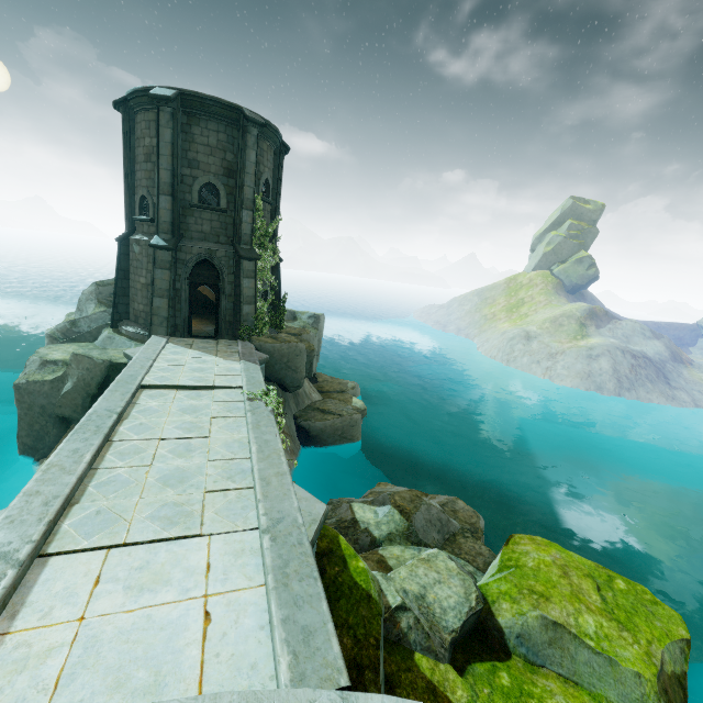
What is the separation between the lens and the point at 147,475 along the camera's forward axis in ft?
21.3

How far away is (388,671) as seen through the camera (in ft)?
17.9

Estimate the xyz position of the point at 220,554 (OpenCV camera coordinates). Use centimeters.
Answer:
(-189, 292, 507)

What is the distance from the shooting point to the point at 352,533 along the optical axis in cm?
1023

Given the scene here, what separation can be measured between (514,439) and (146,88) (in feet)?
111

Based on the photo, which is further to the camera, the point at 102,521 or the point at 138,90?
the point at 138,90

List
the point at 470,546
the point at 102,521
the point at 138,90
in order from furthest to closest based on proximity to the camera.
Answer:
the point at 138,90
the point at 470,546
the point at 102,521

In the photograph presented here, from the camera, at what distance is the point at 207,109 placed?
14086 mm

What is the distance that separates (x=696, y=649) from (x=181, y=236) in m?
28.3

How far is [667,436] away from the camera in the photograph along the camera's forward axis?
30.2 m

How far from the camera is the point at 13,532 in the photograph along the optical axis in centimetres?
470

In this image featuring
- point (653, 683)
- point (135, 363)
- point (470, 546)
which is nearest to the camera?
point (653, 683)

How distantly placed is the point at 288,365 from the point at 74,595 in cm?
1254

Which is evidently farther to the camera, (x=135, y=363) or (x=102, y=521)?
(x=135, y=363)

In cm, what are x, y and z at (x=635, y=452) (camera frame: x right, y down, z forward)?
(2379, 842, 2945)

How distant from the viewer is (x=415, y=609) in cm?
655

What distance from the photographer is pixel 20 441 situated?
14.2 metres

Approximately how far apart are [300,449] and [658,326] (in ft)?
230

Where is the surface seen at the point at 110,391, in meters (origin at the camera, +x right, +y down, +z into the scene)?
(-6.33, 1.05, 9.23)

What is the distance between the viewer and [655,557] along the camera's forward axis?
23.7 metres

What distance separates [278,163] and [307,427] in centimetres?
1349

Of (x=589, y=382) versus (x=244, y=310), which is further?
(x=589, y=382)

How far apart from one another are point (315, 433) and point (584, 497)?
75.3 feet
